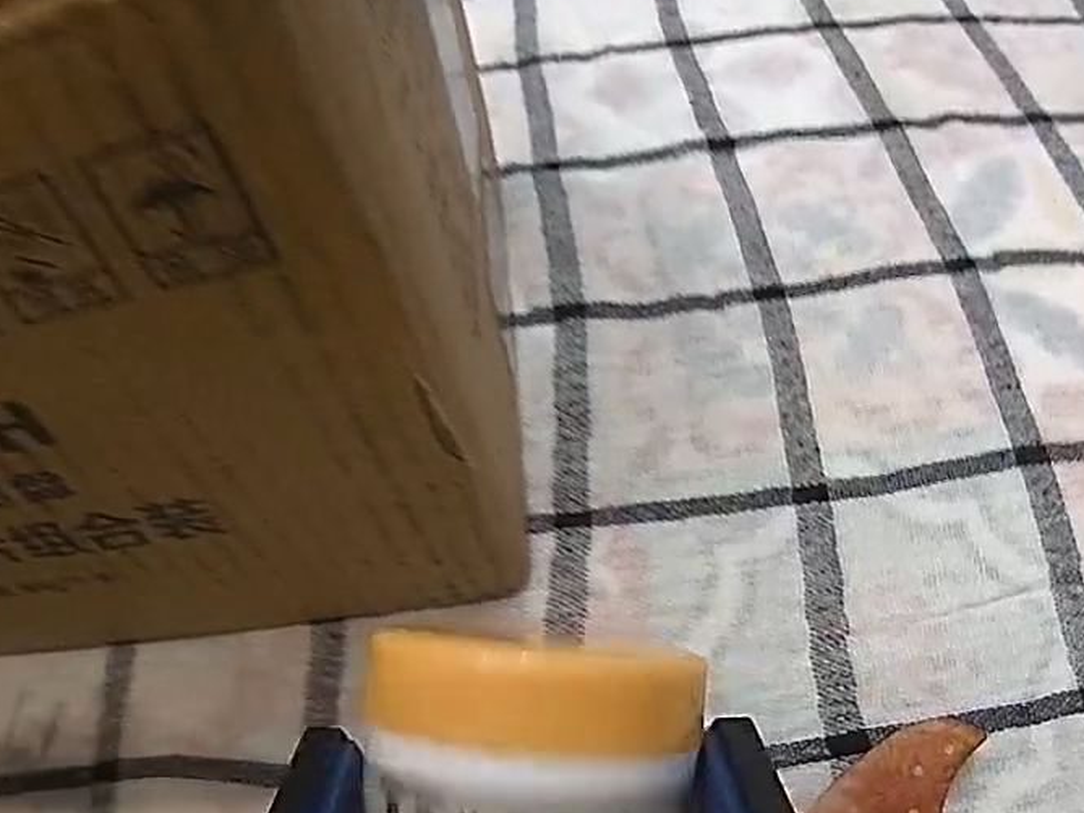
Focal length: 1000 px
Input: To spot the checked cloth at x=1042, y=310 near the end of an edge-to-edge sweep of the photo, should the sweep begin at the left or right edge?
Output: left
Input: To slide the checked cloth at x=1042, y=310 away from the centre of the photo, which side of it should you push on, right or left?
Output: left
